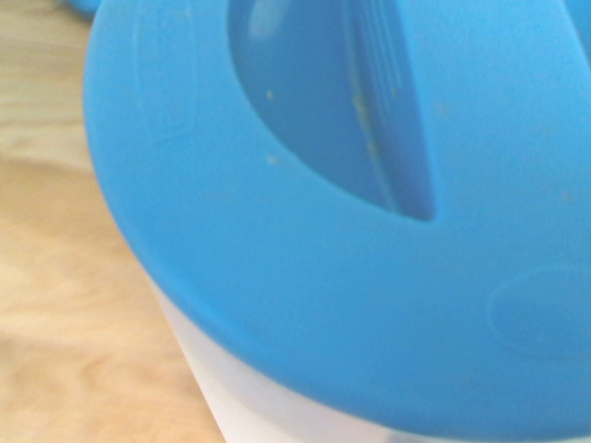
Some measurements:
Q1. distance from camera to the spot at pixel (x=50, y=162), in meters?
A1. 0.389 m

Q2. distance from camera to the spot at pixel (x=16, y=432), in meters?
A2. 0.330 m

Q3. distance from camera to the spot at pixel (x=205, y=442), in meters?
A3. 0.330 m

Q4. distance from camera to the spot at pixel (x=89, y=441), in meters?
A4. 0.329 m

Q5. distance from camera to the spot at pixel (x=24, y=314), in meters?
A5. 0.353 m

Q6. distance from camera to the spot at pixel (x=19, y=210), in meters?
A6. 0.377 m

